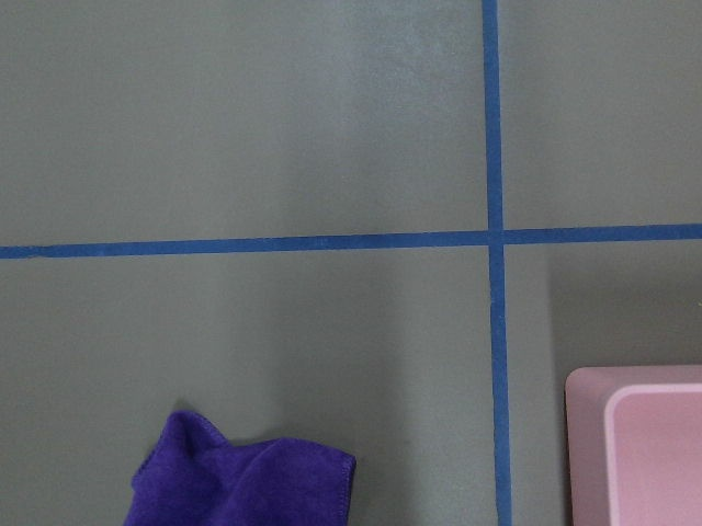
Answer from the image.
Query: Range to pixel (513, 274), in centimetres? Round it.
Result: 34 cm
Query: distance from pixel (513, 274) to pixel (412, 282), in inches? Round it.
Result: 3 in
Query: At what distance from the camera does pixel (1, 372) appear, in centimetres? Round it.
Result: 39 cm
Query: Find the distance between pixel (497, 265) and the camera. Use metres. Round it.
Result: 0.34 m
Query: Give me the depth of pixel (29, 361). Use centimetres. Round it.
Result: 39 cm
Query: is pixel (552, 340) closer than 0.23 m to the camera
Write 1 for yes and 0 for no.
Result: 0
